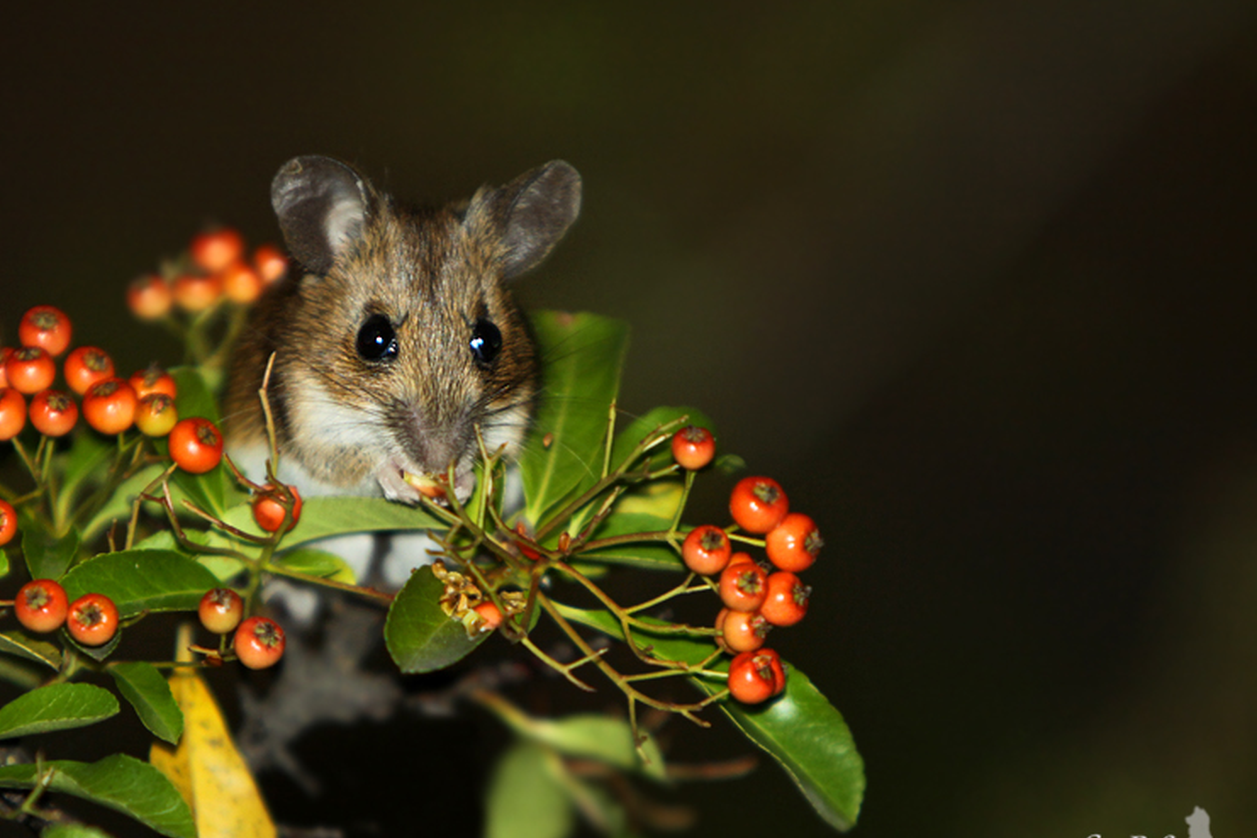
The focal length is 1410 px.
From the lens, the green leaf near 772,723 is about 6.9 in away.
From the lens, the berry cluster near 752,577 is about 6.8 in away.
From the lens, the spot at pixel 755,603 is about 6.8 in away.
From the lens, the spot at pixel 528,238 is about 10.0 in away.
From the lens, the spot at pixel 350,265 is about 10.1 in away.
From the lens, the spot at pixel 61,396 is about 7.0 in away.
